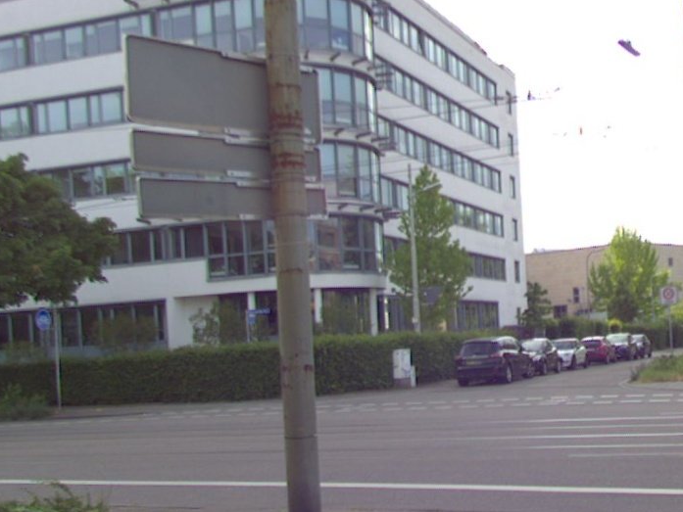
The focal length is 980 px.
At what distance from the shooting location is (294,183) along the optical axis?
31.3 feet

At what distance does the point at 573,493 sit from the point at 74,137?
40.2m

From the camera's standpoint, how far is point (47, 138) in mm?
47889

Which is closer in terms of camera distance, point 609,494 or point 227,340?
point 609,494

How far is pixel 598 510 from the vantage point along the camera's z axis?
9.43 m

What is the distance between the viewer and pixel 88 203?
153 feet

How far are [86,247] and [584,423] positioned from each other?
21166mm

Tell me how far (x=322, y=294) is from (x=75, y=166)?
13020 mm

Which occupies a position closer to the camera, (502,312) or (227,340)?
(227,340)

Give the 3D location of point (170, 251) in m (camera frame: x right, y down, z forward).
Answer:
(-7.24, -0.11, 44.65)

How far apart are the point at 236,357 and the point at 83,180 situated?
65.5ft

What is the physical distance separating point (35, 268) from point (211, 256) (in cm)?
1347

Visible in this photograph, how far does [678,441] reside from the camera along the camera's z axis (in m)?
14.2

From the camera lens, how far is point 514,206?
73.2 m

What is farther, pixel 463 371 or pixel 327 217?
pixel 463 371

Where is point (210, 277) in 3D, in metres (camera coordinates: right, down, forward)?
(-5.50, 0.97, 43.77)

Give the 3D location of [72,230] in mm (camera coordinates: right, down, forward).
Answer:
(-8809, -733, 34764)

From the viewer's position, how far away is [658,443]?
14124 mm

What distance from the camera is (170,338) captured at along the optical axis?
145ft

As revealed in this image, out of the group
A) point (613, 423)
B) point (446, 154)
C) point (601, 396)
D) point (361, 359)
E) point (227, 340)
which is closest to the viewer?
point (613, 423)

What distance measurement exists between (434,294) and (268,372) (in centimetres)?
716

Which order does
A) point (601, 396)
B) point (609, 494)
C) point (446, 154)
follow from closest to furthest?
1. point (609, 494)
2. point (601, 396)
3. point (446, 154)

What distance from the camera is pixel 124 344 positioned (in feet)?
140
